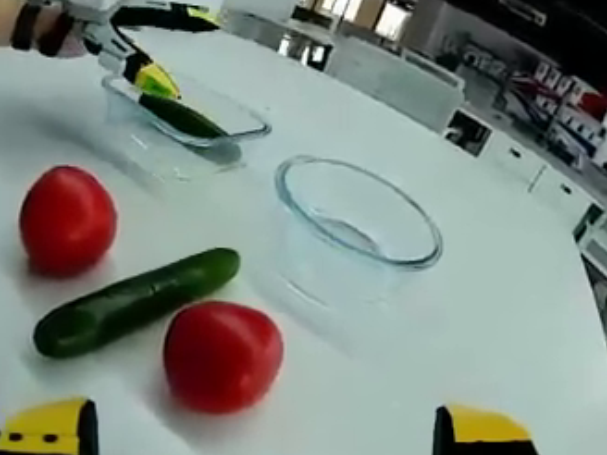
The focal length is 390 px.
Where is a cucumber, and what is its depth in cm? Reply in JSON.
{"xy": [128, 304], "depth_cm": 21.8}
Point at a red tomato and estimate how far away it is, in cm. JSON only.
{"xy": [222, 348], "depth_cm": 18.9}
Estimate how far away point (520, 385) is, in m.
0.305
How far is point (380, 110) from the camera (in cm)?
103.3
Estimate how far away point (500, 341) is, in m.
0.354
